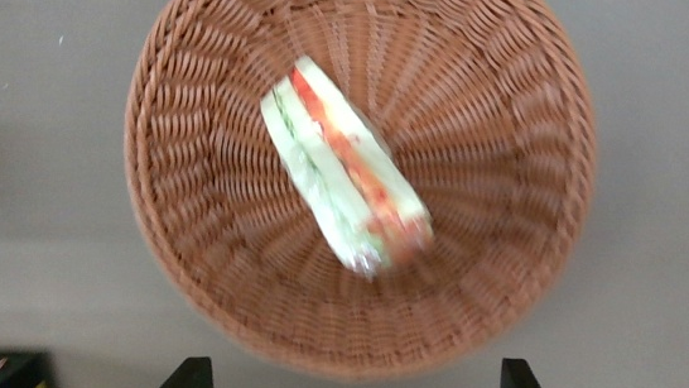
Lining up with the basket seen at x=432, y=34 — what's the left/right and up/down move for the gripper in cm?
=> Move 3.6 cm right and 13.9 cm up.
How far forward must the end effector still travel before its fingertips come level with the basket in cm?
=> Something like 18.7 cm.
